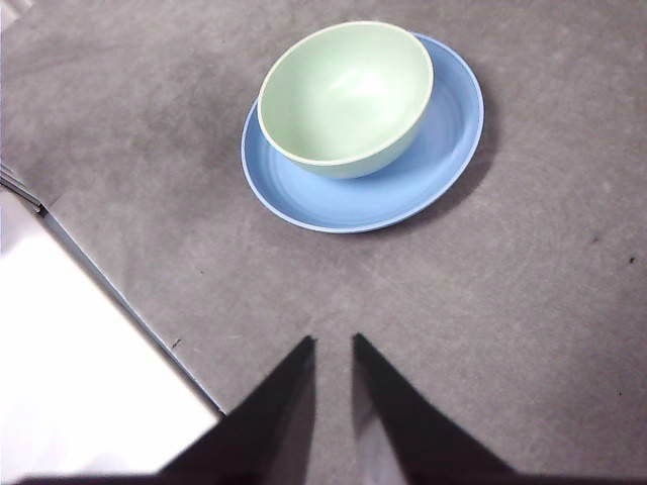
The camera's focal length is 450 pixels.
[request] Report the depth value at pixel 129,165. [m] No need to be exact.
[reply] Roughly 0.46 m.
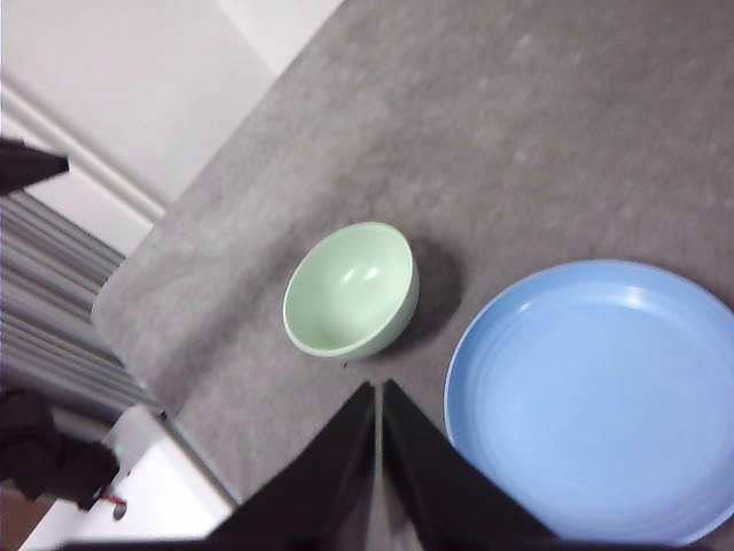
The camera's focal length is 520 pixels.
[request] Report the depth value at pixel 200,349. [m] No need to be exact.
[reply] Roughly 0.60 m.
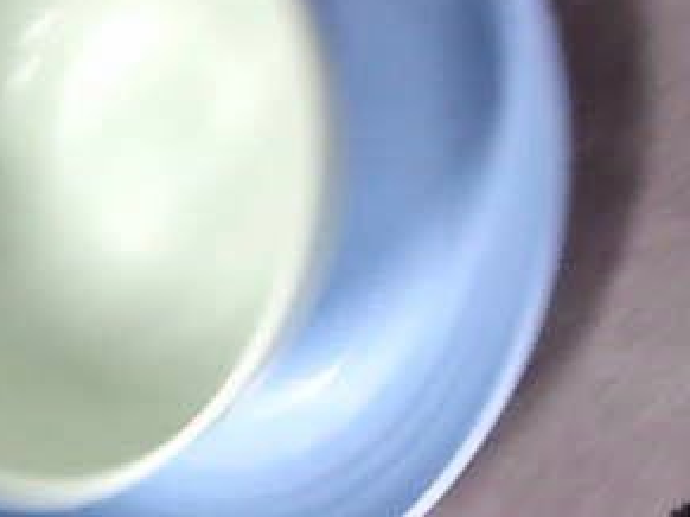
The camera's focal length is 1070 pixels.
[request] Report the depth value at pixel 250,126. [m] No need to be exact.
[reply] Roughly 0.27 m.
